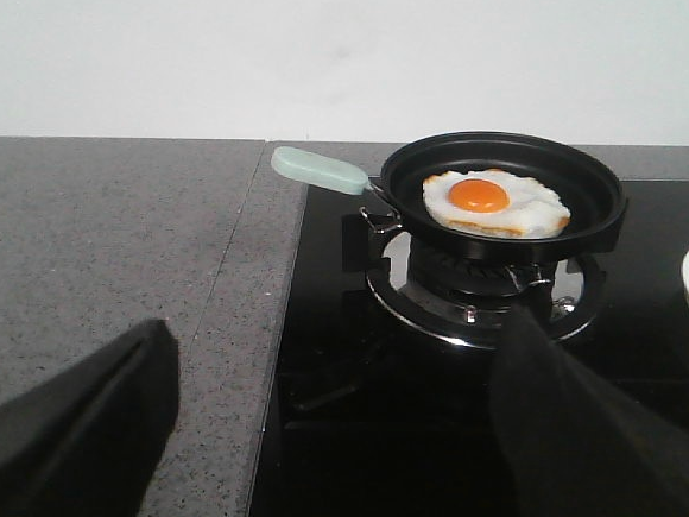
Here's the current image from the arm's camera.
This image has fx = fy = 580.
The actual distance between the black frying pan near column 592, row 197 and the grey stone counter near column 101, row 248 is close to 39.9 cm.
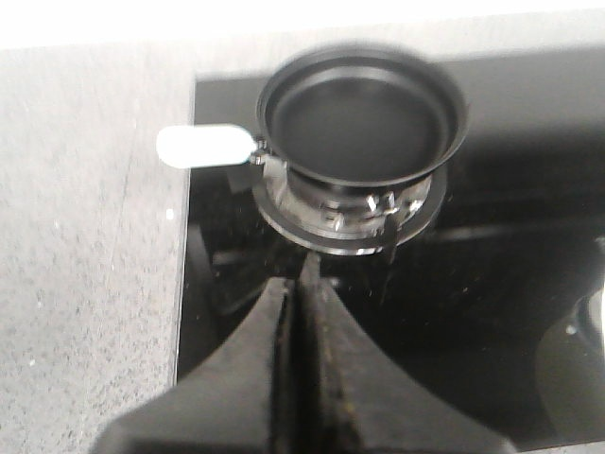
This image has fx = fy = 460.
The actual distance between the point at column 331, row 340 and the empty black pan near column 358, row 118 is close to 35.0 cm.
